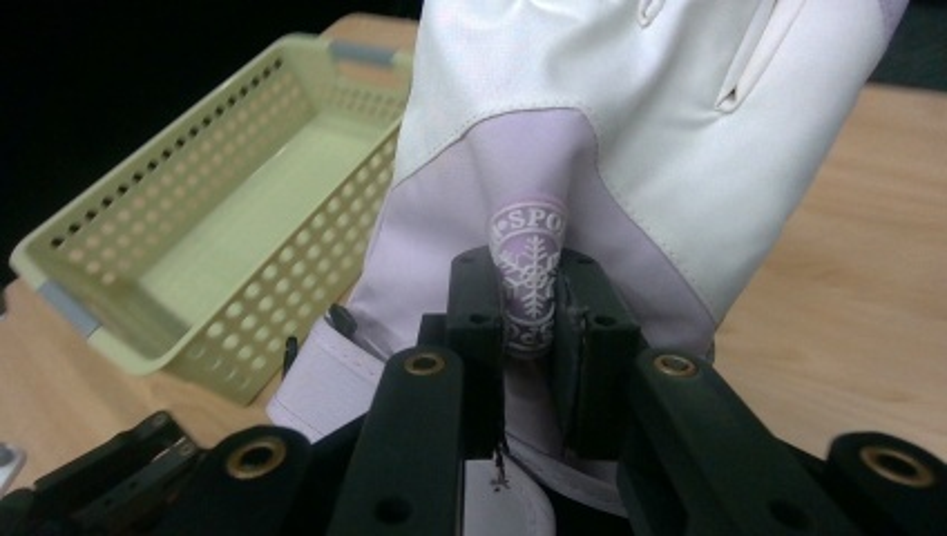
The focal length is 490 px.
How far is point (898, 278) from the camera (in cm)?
28.1
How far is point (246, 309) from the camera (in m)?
0.29
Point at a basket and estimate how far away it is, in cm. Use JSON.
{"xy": [193, 262], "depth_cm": 42.4}
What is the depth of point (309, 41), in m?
0.45
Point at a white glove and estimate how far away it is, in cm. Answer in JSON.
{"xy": [619, 130], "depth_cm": 9.4}
